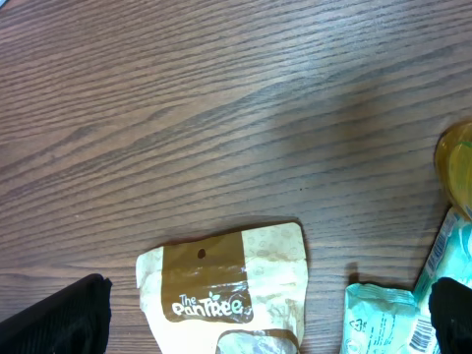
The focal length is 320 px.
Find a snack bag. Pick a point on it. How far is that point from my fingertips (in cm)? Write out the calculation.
Where the fingertips would meet: at (277, 293), depth: about 9.5 cm
Snack bag: at (223, 283), depth: about 23.2 cm
Forward = object depth - fingertip depth = 23.2 - 9.5 = 13.7 cm
Right of the fingertips: about -4.0 cm
Down from the fingertips: about 4.4 cm
Total distance = sqrt(forward^2 + right^2 + down^2) = sqrt(13.7^2 + (-4.0)^2 + 4.4^2) = 14.9 cm
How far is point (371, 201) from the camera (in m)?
0.224
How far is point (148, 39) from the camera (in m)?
0.219
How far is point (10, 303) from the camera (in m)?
0.335
